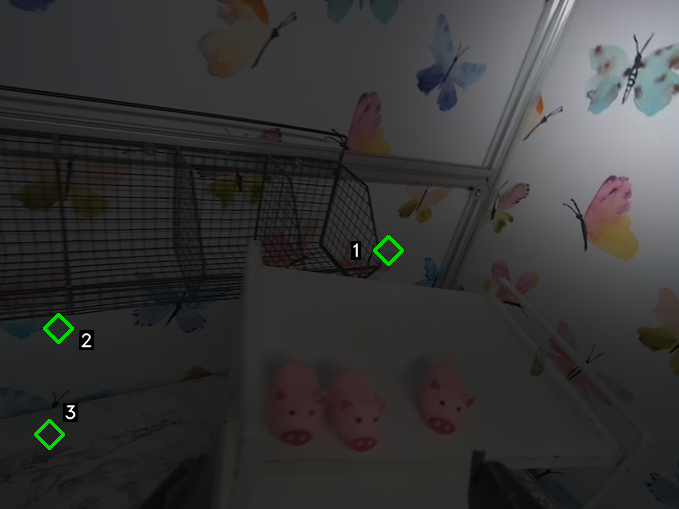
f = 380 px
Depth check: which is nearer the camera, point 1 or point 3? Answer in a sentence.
That's point 3.
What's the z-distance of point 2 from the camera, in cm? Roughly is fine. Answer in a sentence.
Its depth is about 51 centimeters.
